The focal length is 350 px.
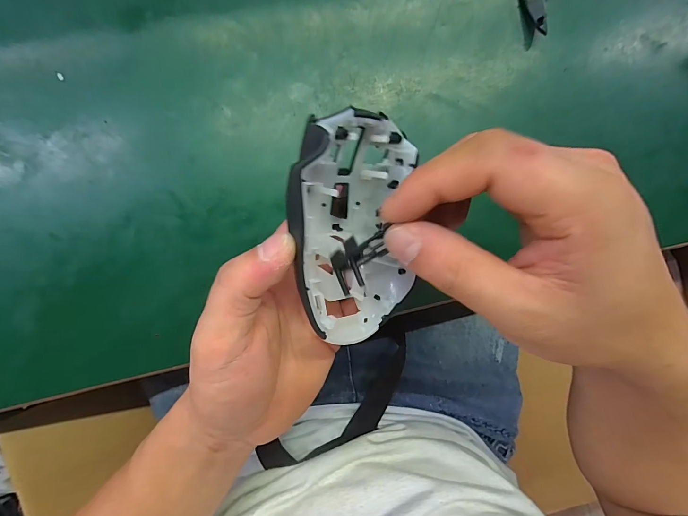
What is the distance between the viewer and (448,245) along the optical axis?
0.492ft

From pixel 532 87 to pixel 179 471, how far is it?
372 mm

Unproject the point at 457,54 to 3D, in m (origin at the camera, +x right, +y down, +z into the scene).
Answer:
(0.090, -0.160, 0.279)

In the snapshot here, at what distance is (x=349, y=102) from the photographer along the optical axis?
27.3cm

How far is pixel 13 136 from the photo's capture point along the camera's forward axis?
0.24 metres

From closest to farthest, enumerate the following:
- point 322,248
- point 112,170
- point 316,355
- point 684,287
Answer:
point 322,248, point 316,355, point 112,170, point 684,287

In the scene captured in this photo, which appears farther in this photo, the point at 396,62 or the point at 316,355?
the point at 396,62

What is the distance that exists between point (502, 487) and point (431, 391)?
11.3cm

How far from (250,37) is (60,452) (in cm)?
49.2

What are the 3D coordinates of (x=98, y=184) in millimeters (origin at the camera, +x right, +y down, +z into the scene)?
(-177, -53, 255)

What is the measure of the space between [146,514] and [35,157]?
9.65 inches

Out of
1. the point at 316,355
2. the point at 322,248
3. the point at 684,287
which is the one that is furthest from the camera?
the point at 684,287

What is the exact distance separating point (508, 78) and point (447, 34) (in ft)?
0.20

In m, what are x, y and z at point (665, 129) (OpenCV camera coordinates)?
(0.275, -0.110, 0.303)

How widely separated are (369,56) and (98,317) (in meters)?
0.28

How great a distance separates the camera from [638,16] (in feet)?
0.96

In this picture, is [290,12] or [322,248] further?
[290,12]

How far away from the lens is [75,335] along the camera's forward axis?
264 mm

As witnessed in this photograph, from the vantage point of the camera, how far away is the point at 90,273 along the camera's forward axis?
26.0cm

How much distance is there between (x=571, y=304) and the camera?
0.459 ft

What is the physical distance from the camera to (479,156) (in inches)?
5.05

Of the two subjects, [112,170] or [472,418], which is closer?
[112,170]

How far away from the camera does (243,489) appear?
28.5 centimetres
